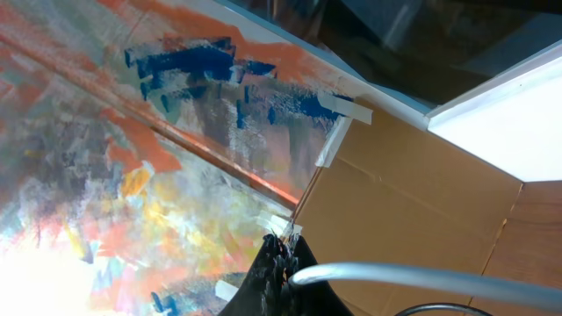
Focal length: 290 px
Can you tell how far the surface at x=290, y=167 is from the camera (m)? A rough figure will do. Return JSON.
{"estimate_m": 0.95}
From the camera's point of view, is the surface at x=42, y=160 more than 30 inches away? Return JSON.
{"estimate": true}
